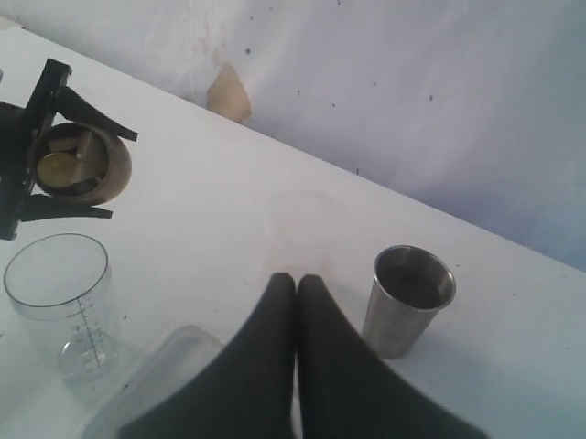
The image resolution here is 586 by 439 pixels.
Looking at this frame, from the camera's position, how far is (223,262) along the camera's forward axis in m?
0.644

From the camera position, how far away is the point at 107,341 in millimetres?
476

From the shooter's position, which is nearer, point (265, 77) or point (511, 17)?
point (511, 17)

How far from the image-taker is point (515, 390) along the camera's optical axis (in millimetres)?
536

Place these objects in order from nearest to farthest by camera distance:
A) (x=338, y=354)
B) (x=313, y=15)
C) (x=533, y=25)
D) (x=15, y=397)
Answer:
(x=338, y=354) → (x=15, y=397) → (x=533, y=25) → (x=313, y=15)

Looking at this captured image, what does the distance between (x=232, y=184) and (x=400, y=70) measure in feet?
1.100

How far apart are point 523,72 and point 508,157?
0.456ft

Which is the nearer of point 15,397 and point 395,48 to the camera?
point 15,397

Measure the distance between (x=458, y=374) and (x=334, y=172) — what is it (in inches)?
16.13

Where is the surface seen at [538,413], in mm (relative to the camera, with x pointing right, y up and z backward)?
(280, -246, -517)

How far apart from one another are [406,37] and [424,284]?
0.381m

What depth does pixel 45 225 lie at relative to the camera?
66.8 centimetres

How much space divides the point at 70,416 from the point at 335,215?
0.359m

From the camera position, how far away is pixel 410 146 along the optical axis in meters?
0.793

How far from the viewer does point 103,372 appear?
50.0 centimetres

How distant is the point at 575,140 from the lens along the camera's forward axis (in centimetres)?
65.3

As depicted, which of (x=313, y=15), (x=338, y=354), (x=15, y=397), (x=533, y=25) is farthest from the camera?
(x=313, y=15)

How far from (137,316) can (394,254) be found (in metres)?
0.323

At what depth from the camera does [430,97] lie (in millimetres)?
723

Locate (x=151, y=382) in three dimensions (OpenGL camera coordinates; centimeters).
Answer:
(-15.4, -20.3, -49.9)

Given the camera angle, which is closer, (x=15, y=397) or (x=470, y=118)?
(x=15, y=397)

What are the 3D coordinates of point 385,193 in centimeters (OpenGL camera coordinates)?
(16.5, 0.7, -80.4)

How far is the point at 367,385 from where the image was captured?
74 mm
